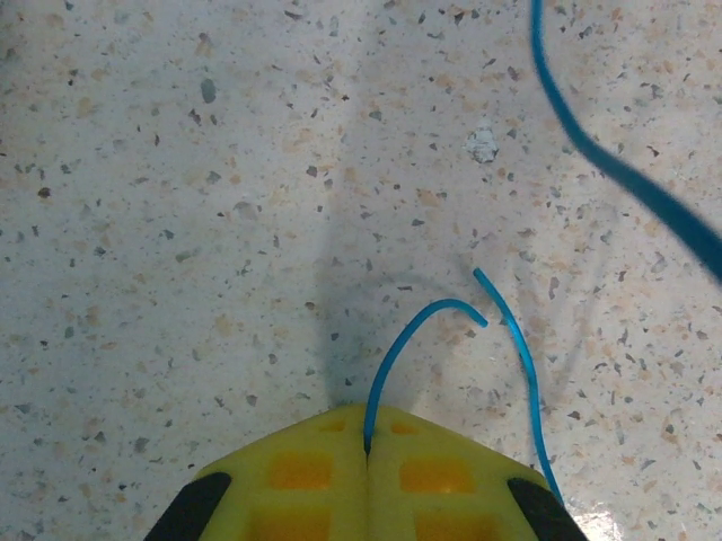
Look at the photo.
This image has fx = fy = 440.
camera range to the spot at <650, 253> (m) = 0.103
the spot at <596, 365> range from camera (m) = 0.100
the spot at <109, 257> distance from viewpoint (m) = 0.093
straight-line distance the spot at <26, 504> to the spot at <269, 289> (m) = 0.064
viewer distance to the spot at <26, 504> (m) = 0.087
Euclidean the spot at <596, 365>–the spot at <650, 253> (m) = 0.030
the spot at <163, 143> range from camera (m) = 0.096
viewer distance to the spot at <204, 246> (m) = 0.095
